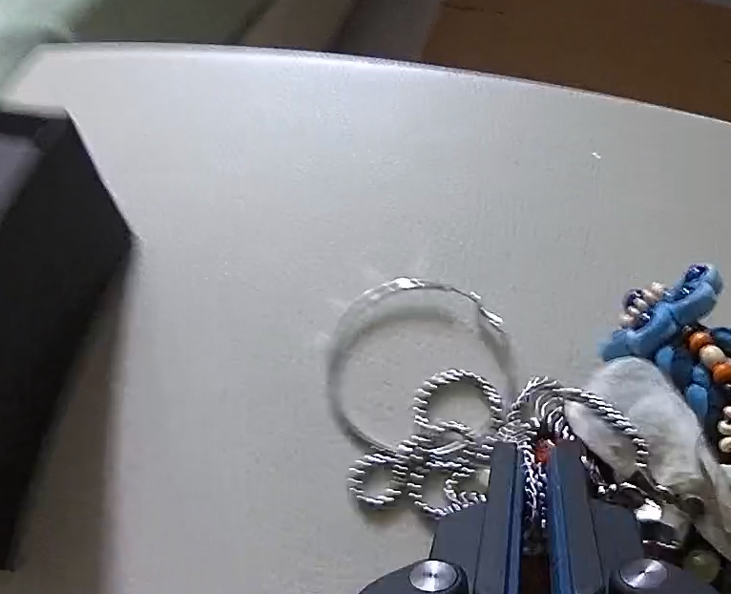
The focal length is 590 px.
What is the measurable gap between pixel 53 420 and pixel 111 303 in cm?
4.4

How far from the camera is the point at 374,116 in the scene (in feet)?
0.72

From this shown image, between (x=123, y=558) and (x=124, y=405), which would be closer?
(x=123, y=558)

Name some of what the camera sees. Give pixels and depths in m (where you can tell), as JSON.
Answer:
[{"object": "bench", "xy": [483, 160], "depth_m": 0.205}, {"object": "thin silver hoop", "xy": [416, 337]}, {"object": "blue braided bracelet", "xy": [721, 380]}]

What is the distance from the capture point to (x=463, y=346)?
0.17 metres

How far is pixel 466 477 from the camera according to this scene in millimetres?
150

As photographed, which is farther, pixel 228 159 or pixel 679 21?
pixel 679 21

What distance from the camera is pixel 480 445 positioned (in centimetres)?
15.4

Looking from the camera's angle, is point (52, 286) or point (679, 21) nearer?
point (52, 286)

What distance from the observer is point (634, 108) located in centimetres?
21.4

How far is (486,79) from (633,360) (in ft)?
0.47

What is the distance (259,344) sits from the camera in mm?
177

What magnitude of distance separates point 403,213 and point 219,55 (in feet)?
0.42

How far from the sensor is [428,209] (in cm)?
19.6

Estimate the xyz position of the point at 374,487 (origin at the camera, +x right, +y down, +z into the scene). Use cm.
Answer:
(0.1, 5.0, 15.3)

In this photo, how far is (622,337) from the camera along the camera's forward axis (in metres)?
0.14

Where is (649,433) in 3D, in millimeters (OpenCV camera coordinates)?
(60, 30, 114)

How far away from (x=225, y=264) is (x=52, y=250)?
0.194 ft
